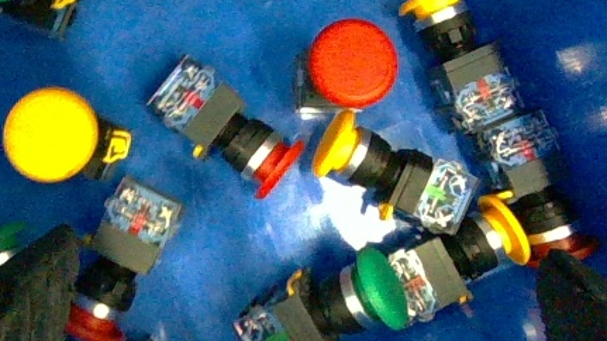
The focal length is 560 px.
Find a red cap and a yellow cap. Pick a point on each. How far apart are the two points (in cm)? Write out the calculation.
Red cap: at (357, 62), depth ≈ 23.7 cm
Yellow cap: at (47, 135), depth ≈ 23.0 cm
Gap across the image ≈ 13.2 cm
Depth gap = 23.7 − 23.0 = 0.7 cm
Distance = √(gap across the image² + depth gap²) = √(13.2² + 0.7²) = 13.2 cm
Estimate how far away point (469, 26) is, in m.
0.287
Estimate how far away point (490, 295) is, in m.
0.284
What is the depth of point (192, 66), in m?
0.281
